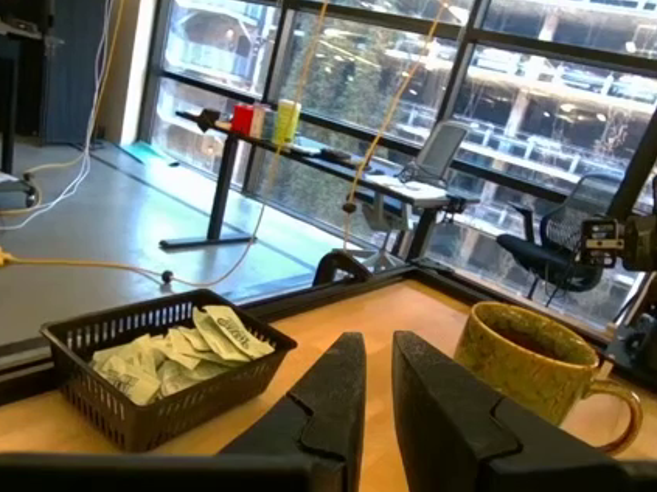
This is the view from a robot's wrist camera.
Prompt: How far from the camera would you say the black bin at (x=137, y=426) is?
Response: 0.301 metres

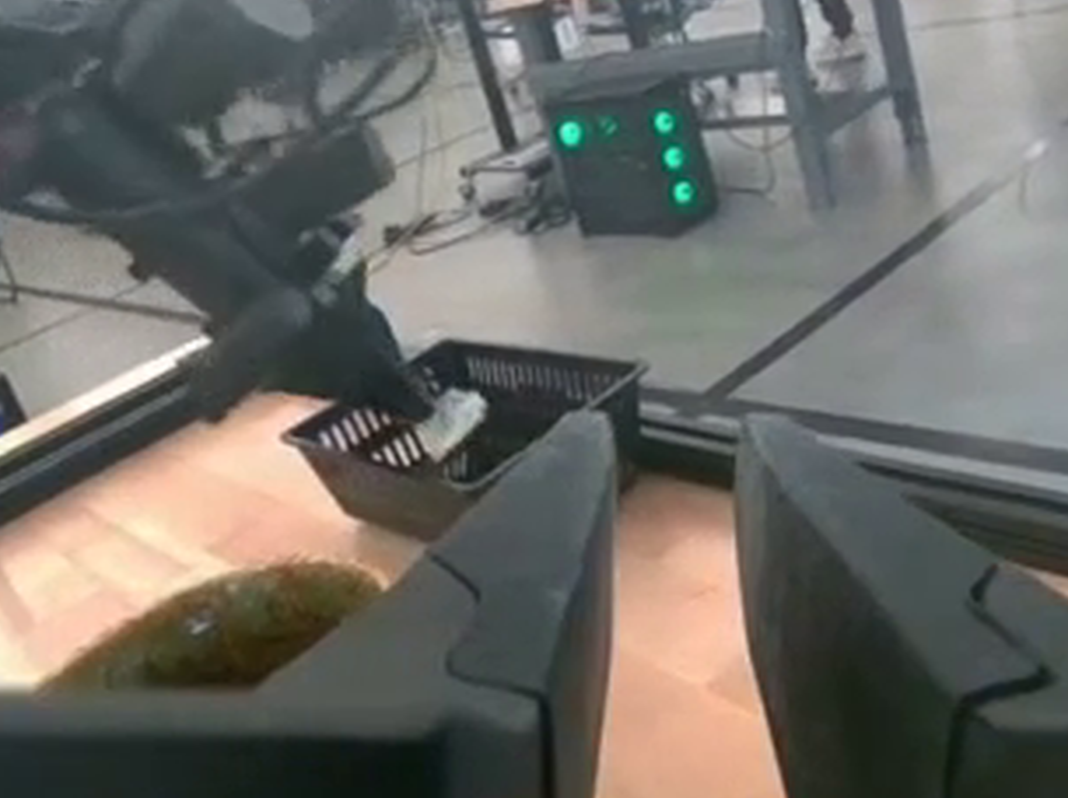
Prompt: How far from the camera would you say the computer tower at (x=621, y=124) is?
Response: 3.828 metres

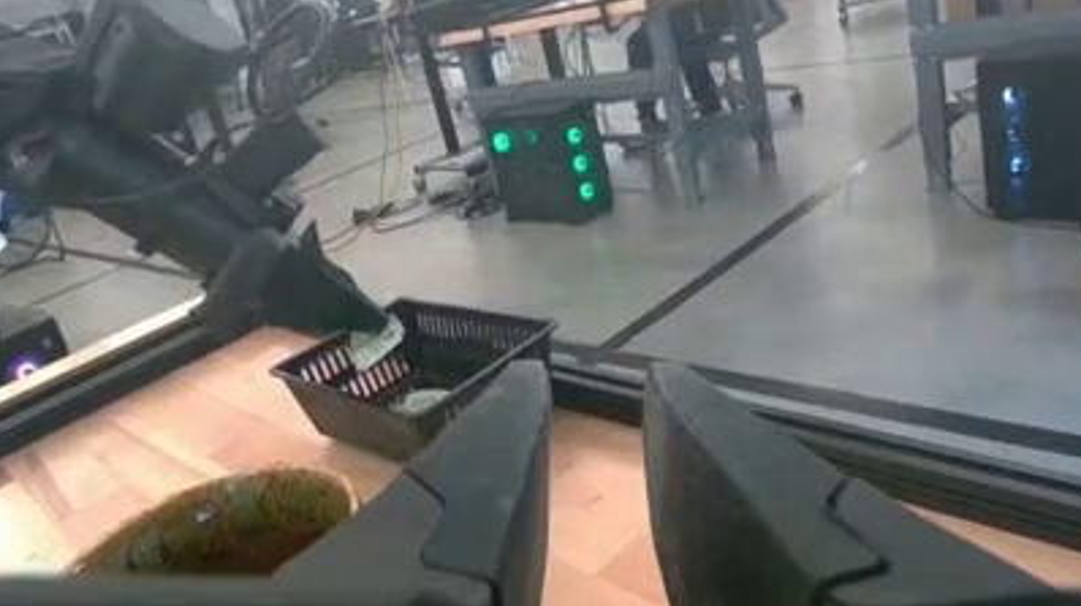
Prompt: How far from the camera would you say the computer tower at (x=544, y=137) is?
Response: 3.828 metres

